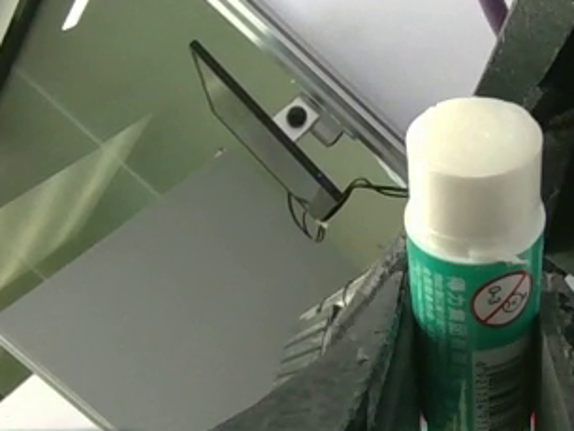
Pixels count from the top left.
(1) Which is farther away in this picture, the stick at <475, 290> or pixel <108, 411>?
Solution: pixel <108, 411>
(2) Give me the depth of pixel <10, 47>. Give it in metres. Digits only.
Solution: 3.739
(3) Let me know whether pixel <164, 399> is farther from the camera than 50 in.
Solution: yes
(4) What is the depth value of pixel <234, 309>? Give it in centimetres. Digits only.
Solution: 267.0
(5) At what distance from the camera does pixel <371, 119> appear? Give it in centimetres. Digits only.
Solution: 92.8
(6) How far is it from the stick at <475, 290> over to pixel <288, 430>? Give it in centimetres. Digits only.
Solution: 4.0
